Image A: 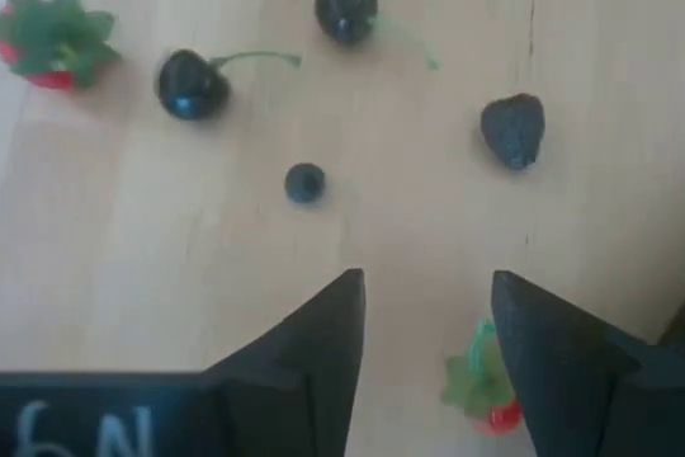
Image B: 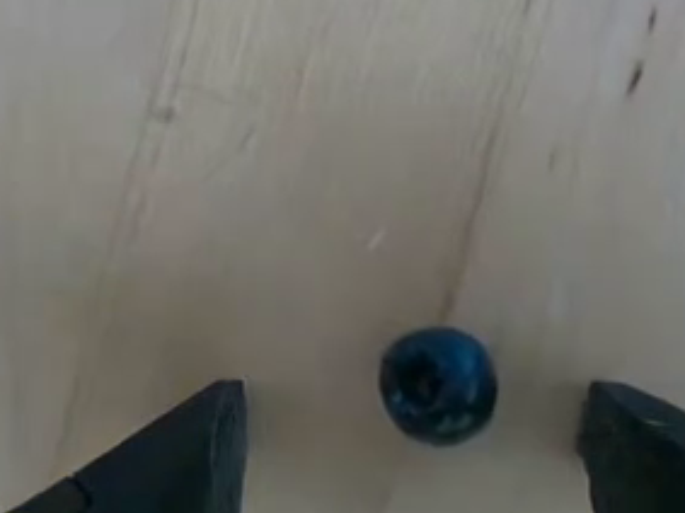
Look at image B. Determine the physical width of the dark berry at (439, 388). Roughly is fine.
15 millimetres

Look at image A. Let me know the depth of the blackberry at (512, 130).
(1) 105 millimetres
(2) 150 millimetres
2

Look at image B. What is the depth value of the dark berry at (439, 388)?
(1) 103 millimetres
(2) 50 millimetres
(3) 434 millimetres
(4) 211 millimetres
1

